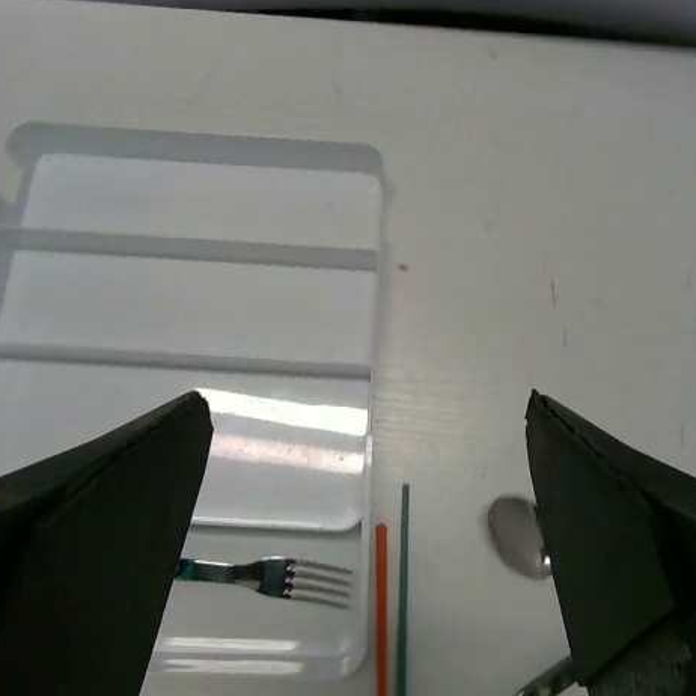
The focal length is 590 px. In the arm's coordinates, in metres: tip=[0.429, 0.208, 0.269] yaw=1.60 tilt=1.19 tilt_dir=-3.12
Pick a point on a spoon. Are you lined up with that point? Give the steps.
Spoon: pixel (514, 523)
Going straight down, the gripper lands at: (371, 482)
Error right in the picture ≈ 0.093 m
Error up in the picture ≈ -0.024 m
Picture right, in the arm's axes = (cos(yaw), sin(yaw)) = (cos(1.60), sin(1.60)) = (-0.029, 1.000)
Picture up, in the arm's axes = (-sin(yaw), cos(yaw)) = (-1.000, -0.029)
Move = error right · picture right + error up · picture up = 0.093 · (-0.029, 1.000) + (-0.024) · (-1.000, -0.029) = (0.021, 0.094) m
Goal = tip + move = (0.429, 0.208) + (0.021, 0.094) = (0.450, 0.302) m
Distance to move = √(0.021² + 0.094²) = 0.096 m
Lined up (within 0.02 m)? 0.096 ≥ 0.02, so no
